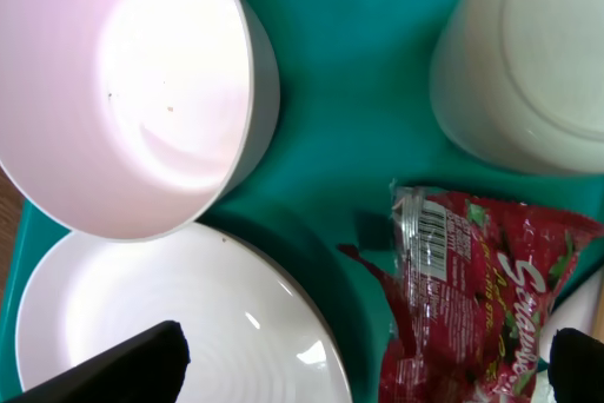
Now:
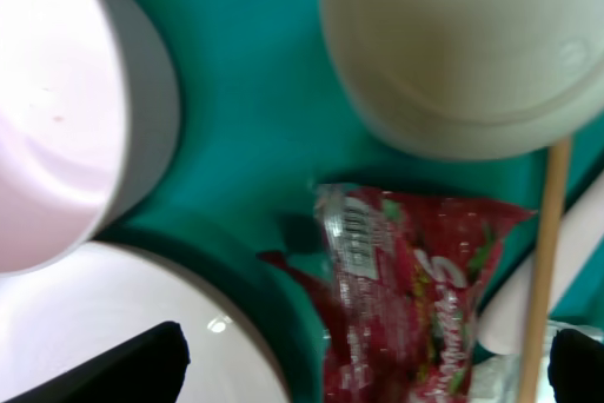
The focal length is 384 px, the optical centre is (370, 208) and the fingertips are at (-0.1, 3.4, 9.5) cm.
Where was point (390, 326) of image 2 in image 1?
[453, 327]
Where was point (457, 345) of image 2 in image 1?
[530, 347]
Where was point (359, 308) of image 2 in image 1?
[423, 307]
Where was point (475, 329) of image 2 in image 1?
[545, 334]
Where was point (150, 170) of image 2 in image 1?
[253, 161]
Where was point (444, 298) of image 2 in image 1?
[524, 300]
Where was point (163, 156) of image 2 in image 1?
[262, 149]
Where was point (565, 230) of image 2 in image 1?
out of view
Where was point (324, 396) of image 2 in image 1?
[379, 388]
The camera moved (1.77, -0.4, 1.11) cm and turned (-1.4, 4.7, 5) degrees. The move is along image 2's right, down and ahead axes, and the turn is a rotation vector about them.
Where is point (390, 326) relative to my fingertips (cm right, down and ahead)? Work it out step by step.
Same point in image 1: (453, 327)
Lens distortion: small
Corrected for the turn = (453, 327) rotated by (1.4, -4.7, -5) degrees = (429, 309)
Parallax in x = 429 - 390 = 39 px
Pixels from centre = 429 - 370 = 59 px
Depth = (focal length * move right - pixels from centre * move ahead) / parallax = (384 * 1.77 - 59 * 1.11) / 39 = (679.68 - 65.49) / 39 = 614.19 / 39 = 15.7 cm
Right of the camera = (x - centre x) * depth / focal length = (390 - 370) * 15.7 / 384 = 0.8 cm
Down from the camera = (y - centre y) * depth / focal length = (326 - 208) * 15.7 / 384 = 4.8 cm
Offset = (right, down, depth) - fingertips = (0.8, 4.8, 15.7) - (-0.1, 3.4, 9.5) = (0.9, 1.4, 6.2) cm
Between the fingers? no
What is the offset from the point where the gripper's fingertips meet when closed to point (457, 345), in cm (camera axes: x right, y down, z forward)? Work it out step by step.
Same point in image 1: (530, 347)
Lens distortion: small
Corrected for the turn = (530, 347) rotated by (1.4, -4.7, -5) degrees = (504, 320)
Parallax in x = 504 - 457 = 47 px
Pixels from centre = 504 - 370 = 134 px
Depth = (focal length * move right - pixels from centre * move ahead) / parallax = (384 * 1.77 - 134 * 1.11) / 47 = (679.68 - 148.74) / 47 = 530.94 / 47 = 11.3 cm
Right of the camera = (x - centre x) * depth / focal length = (457 - 370) * 11.3 / 384 = 2.6 cm
Down from the camera = (y - centre y) * depth / focal length = (345 - 208) * 11.3 / 384 = 4.0 cm
Offset = (right, down, depth) - fingertips = (2.6, 4.0, 11.3) - (-0.1, 3.4, 9.5) = (2.7, 0.6, 1.8) cm
Between the fingers? maybe
